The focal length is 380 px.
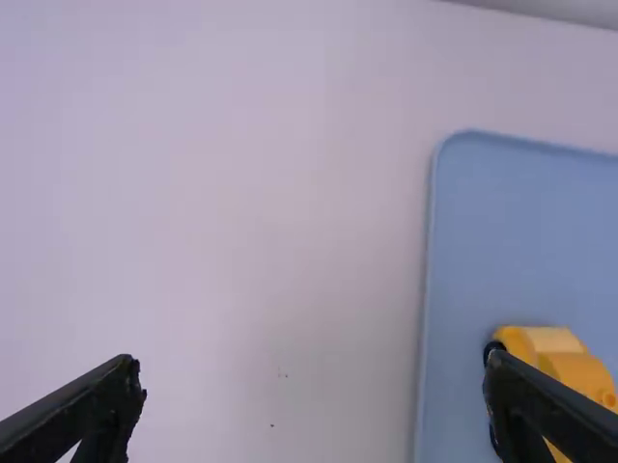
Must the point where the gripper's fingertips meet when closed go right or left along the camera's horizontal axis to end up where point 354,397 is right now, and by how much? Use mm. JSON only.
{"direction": "right", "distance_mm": 30}

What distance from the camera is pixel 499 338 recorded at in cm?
26.0

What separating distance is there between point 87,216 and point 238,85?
0.515ft

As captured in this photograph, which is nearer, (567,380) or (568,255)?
(567,380)

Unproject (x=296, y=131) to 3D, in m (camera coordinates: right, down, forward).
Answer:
(-0.011, -0.085, 0.308)

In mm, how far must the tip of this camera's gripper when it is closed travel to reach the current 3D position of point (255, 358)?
179

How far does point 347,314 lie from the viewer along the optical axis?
27.5 cm

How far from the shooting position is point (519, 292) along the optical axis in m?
0.286

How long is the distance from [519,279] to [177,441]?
272mm

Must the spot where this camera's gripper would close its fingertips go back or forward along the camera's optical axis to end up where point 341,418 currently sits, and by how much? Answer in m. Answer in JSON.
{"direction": "forward", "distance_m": 0.163}

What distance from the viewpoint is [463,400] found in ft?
0.866

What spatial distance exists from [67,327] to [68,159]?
0.126 m

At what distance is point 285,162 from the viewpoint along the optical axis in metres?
0.300

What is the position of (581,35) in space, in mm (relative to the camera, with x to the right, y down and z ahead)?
(258, -191, 357)

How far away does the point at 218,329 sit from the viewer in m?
0.266

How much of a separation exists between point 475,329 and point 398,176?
131 millimetres

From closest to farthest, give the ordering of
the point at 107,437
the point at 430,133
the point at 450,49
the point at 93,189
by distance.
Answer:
the point at 107,437 → the point at 93,189 → the point at 430,133 → the point at 450,49

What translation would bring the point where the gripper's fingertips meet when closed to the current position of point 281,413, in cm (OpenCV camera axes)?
(-2.0, 8.5, 16.1)

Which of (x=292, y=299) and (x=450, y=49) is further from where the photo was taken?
(x=450, y=49)

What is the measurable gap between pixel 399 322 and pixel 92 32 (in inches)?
13.58

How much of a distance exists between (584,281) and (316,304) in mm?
211

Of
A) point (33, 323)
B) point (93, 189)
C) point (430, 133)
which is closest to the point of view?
point (33, 323)

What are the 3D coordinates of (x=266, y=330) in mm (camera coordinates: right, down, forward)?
(-31, 67, 268)

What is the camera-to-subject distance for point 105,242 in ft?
0.899

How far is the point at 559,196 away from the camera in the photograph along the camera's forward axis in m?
0.309

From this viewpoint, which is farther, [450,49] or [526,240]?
[450,49]

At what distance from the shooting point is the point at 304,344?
0.267 metres
